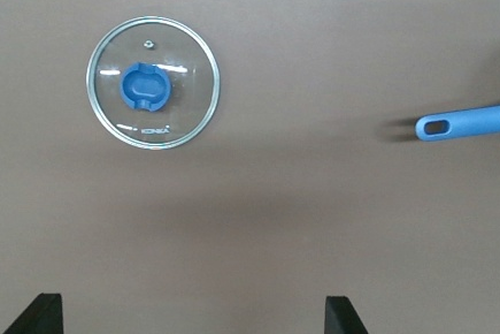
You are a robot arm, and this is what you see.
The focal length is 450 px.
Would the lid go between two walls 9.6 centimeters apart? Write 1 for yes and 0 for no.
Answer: 0
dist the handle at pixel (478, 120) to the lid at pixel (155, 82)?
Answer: 37.7 centimeters or so.
